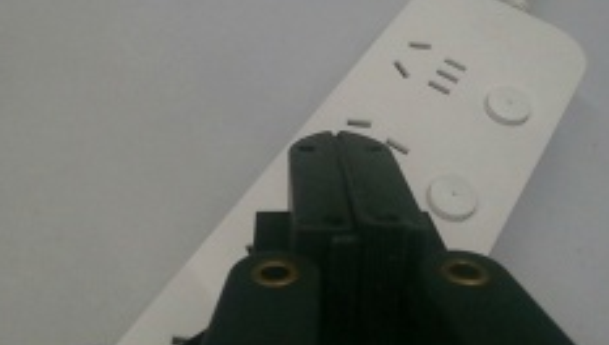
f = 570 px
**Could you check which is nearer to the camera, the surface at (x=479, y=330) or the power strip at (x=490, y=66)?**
The surface at (x=479, y=330)

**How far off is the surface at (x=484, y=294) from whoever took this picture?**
6.9 centimetres

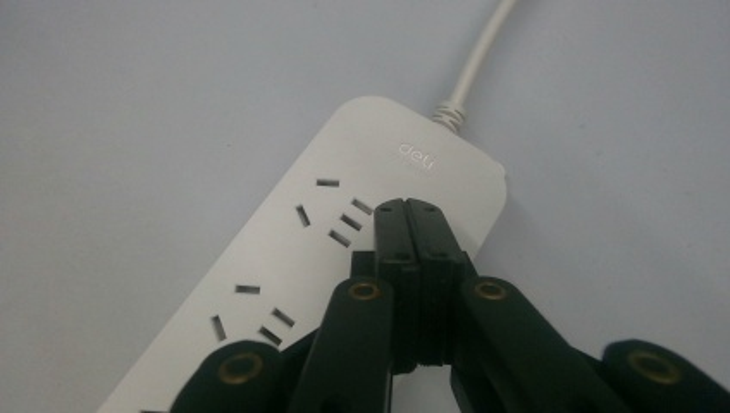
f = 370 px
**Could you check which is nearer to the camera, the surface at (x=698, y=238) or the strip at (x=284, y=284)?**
The strip at (x=284, y=284)

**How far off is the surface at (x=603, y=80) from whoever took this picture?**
17.1 centimetres

